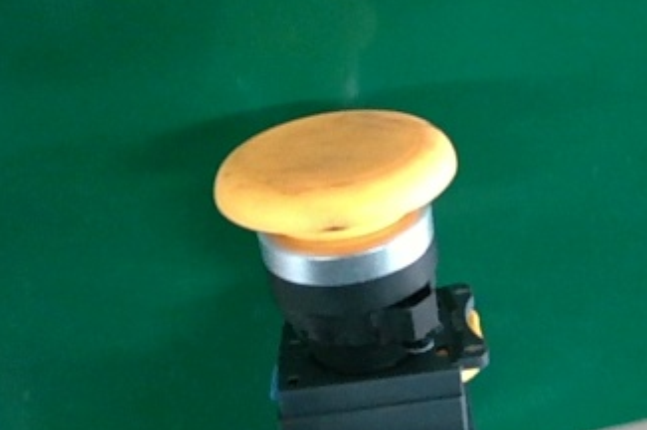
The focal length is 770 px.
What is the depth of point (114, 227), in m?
0.157
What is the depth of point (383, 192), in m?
0.122
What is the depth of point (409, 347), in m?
0.137
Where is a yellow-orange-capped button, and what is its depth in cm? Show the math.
Position in the image: (321, 180)
Endpoints: (215, 179), (450, 179)
Size in the image = 450 − 215 = 235 px
Real size ≈ 3.9 cm
Depth = focal length × real size ÷ size in the image = 770 × 3.9 ÷ 235 = 12.8 cm
